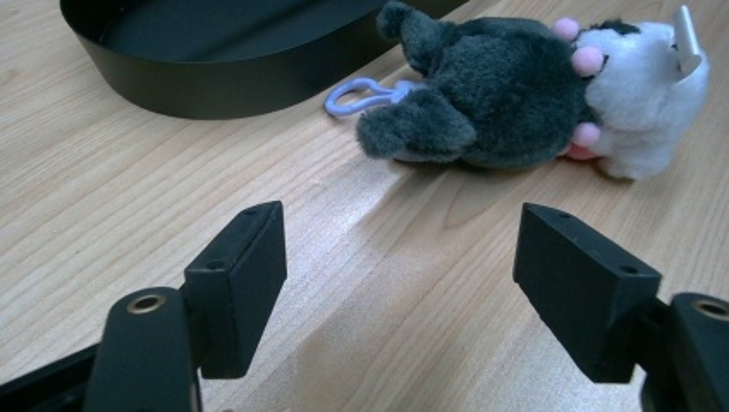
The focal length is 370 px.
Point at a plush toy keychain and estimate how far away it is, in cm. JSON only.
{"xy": [535, 91], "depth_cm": 13.0}
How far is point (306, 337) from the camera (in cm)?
12.1
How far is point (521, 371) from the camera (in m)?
0.116
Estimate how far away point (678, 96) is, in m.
0.127
